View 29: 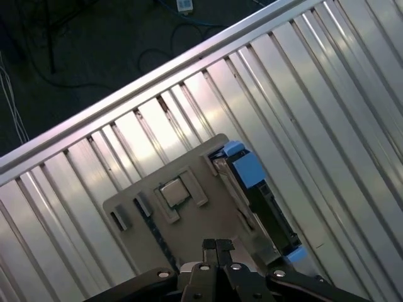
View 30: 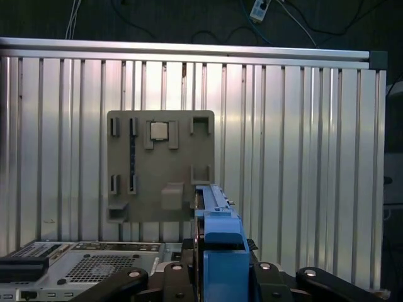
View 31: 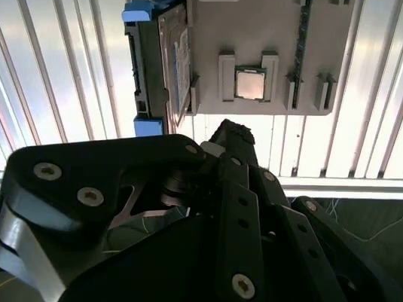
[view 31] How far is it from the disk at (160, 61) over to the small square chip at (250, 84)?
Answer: about 16.4cm
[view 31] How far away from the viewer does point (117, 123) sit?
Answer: about 40.0cm
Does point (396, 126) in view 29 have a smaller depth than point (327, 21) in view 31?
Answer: no
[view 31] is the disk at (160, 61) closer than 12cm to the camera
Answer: no
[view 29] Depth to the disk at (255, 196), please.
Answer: about 22.0cm
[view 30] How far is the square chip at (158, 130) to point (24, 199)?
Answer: about 29.7cm
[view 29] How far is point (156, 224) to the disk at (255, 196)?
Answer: about 19.0cm
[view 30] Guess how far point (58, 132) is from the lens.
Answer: about 48.5cm
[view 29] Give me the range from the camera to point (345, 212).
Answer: about 38.0cm
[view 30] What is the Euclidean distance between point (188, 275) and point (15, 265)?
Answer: about 36.3cm
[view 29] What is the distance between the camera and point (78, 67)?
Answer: about 120.1cm
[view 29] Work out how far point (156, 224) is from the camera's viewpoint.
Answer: about 36.0cm
